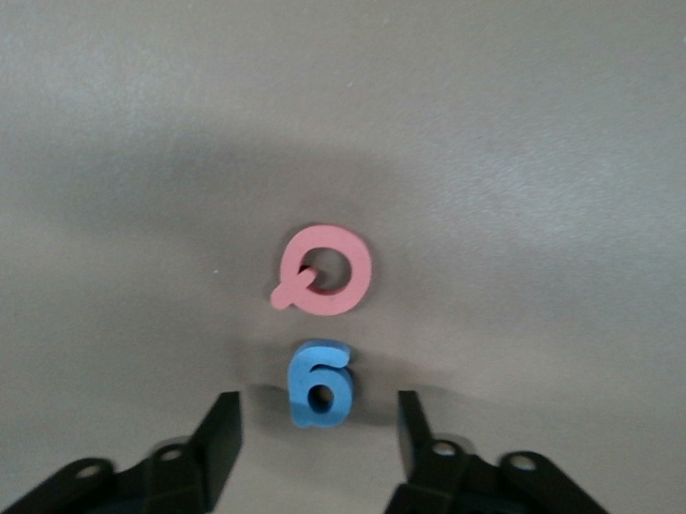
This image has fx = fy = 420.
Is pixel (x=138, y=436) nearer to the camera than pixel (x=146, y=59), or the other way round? Pixel (x=146, y=59) is in front.
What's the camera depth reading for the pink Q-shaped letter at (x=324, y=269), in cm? Roughly 15.4 cm from the viewpoint.
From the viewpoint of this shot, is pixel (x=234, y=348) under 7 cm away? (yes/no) no
